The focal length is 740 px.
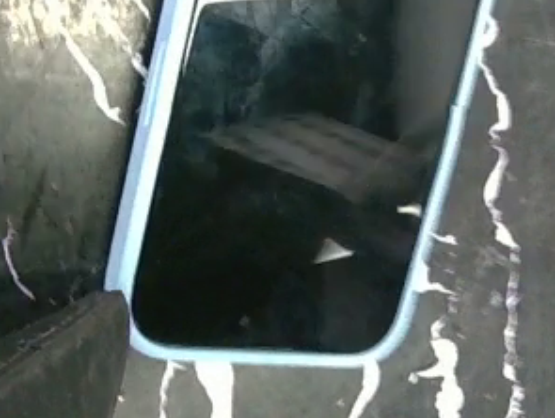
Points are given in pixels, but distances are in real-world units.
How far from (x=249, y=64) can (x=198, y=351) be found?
65 millimetres

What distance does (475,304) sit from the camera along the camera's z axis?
21.1 cm

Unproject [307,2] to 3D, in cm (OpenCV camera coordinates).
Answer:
(0.7, -4.6, 16.4)

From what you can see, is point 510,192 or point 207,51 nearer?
point 207,51

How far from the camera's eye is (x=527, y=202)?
0.211 meters

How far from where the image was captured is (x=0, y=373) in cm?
10.2

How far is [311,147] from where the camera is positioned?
0.172 metres

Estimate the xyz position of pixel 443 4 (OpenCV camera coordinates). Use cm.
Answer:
(4.1, -5.0, 17.9)

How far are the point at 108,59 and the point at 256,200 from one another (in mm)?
43

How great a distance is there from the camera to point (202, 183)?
0.162 meters

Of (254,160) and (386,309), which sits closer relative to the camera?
(254,160)

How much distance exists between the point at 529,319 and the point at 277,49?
11.9cm

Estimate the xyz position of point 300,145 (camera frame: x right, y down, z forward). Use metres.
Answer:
(0.006, -0.014, 0.170)

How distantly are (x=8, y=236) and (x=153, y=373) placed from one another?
4.6 centimetres

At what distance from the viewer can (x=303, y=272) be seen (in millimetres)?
176

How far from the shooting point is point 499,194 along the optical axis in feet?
0.675

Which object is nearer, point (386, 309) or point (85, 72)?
point (85, 72)

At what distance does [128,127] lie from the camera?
0.160 meters

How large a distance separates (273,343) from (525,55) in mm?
104

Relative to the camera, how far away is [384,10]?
17.2 centimetres
